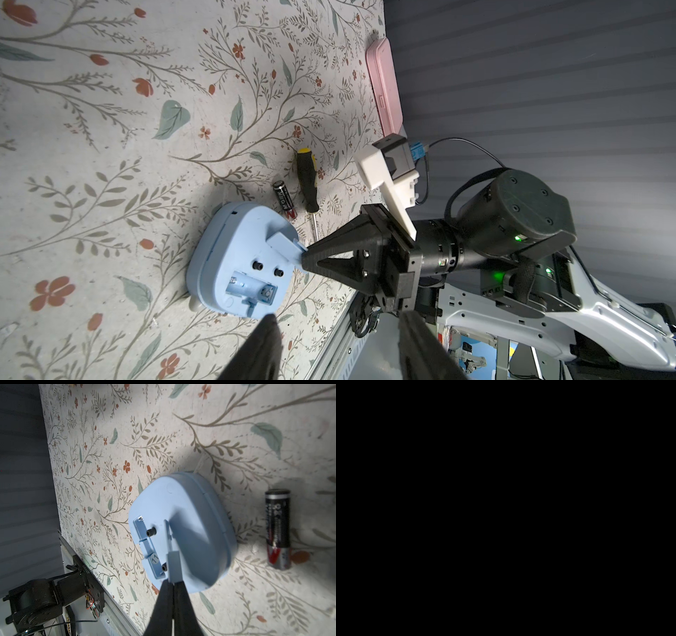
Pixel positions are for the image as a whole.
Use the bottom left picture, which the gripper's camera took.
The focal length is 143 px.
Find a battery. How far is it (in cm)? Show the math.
Location: (277, 528)
Edges: (277, 489), (278, 569)
Apparent span = sqrt((278 - 277)^2 + (569 - 489)^2) = 80 px
Physical span: about 4.8 cm
Depth = focal length * physical span / apparent span = 143 * 4.8 / 80 = 8.6 cm
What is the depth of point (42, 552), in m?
0.582
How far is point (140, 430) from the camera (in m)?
0.176
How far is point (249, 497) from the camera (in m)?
0.110
